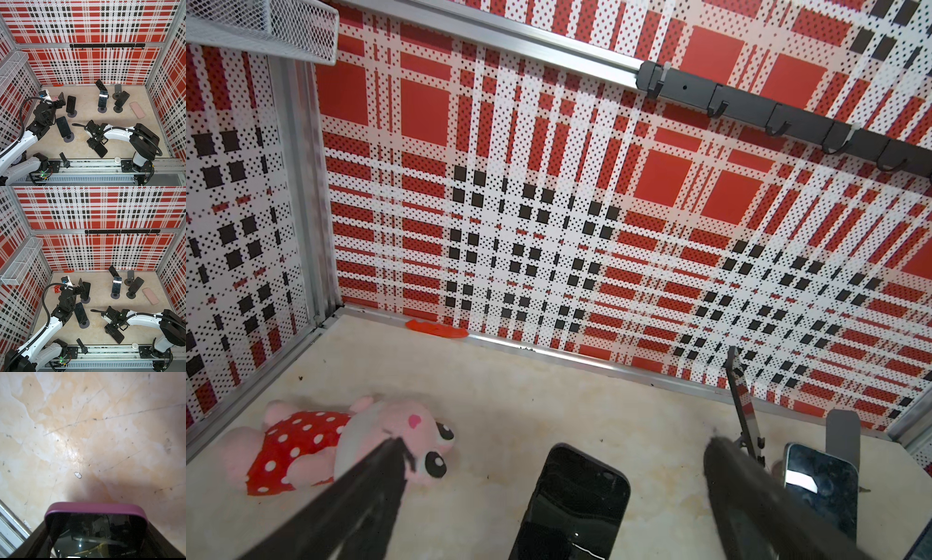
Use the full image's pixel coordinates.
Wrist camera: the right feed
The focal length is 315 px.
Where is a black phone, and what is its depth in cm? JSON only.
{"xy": [573, 504], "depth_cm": 25.2}
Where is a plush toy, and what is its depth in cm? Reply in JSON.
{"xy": [333, 446], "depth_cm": 32.0}
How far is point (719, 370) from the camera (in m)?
0.675
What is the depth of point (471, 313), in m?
0.629
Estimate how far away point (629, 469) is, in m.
0.452
